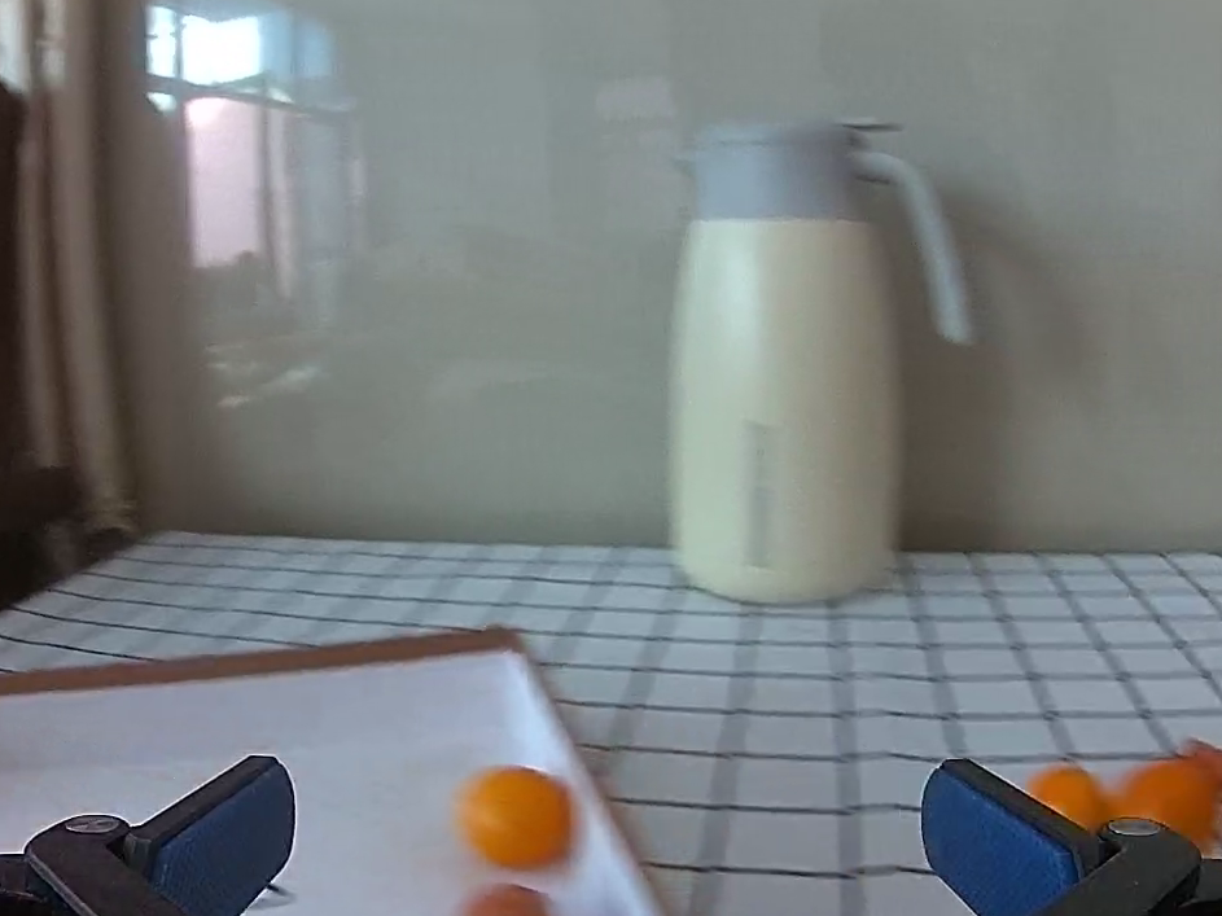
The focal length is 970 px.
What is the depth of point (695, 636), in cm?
50.7
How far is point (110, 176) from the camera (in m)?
0.709
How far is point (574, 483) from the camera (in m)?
0.696
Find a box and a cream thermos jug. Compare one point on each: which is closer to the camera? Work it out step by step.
Box: pixel (384, 728), depth ≈ 38.5 cm
Cream thermos jug: pixel (787, 337), depth ≈ 50.7 cm
Comparison: 38.5 < 50.7
Closer: box
